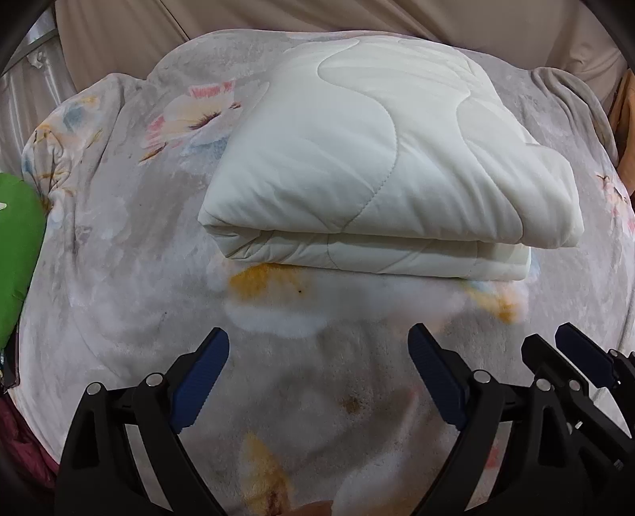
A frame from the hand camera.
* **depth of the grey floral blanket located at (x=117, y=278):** 195 mm
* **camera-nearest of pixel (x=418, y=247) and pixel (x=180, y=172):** pixel (x=418, y=247)
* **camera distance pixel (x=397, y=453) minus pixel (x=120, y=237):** -96 mm
